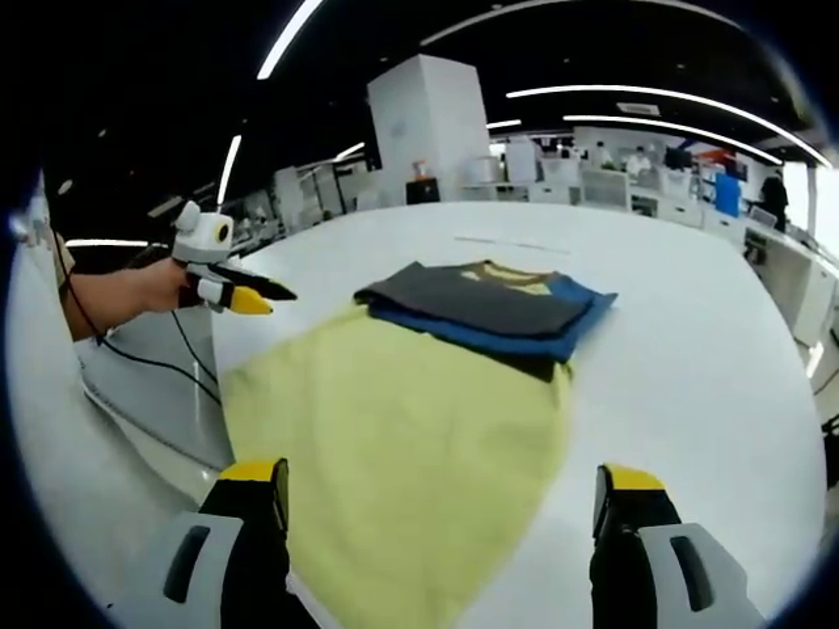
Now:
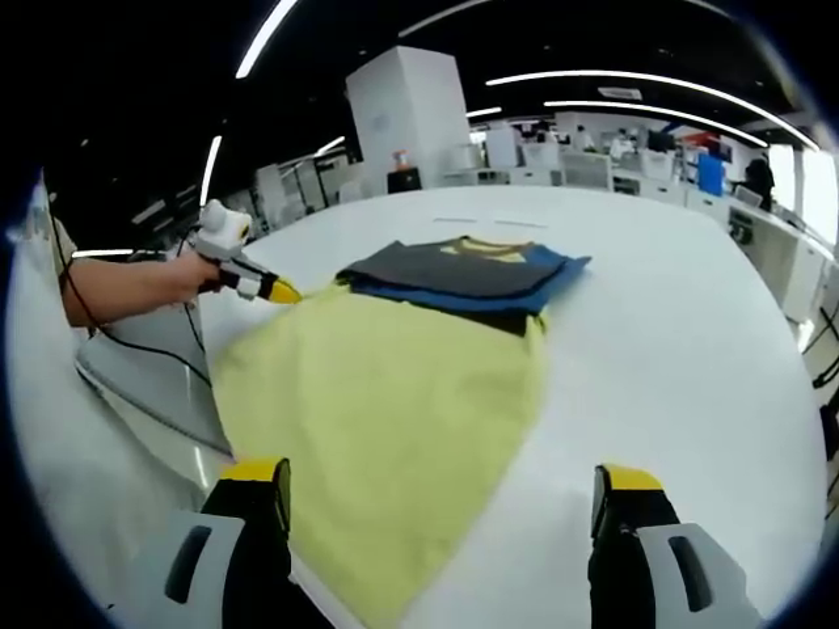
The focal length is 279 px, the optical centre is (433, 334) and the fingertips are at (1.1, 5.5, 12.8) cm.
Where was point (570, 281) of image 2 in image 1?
[598, 320]
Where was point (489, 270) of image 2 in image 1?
[514, 303]
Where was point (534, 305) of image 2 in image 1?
[562, 351]
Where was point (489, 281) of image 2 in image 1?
[515, 316]
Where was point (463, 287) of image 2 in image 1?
[487, 321]
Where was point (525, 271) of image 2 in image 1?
[552, 308]
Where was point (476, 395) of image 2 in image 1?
[500, 447]
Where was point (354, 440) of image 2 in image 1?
[372, 487]
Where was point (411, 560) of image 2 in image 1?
[428, 613]
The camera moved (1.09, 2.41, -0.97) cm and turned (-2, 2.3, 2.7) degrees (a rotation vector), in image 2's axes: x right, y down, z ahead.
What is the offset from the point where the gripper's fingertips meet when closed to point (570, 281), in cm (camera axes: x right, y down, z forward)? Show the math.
In image 1: (598, 320)
Lens distortion: too large to triangulate
Estimated depth: about 26.8 cm
Right of the camera: about 14.6 cm
Down from the camera: about -5.7 cm
From the fingertips = (right, down, depth) - fingertips = (14.6, -5.7, 26.8) - (1.1, 5.5, 12.8) = (13.5, -11.2, 14.0) cm
Between the fingers? no
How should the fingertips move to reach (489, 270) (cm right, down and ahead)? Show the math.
In image 1: (514, 303)
Lens distortion: small
Without the rotation = (514, 303) rotated by (2, -2.3, -2.7) degrees = (501, 290)
Shift in y = 290 - 270 = 20 px
Pixels from centre = 290 - 334 = -44 px
Depth = (focal length * move down - pixels from centre * move ahead) / shift = (279 * 2.41 - (-44) * (-0.97)) / 20 = (672.39 - 42.68) / 20 = 629.71 / 20 = 31.5 cm
Right of the camera: about 6.5 cm
Down from the camera: about -7.4 cm
From the fingertips = (right, down, depth) - fingertips = (6.5, -7.4, 31.5) - (1.1, 5.5, 12.8) = (5.4, -12.9, 18.7) cm
Between the fingers? no
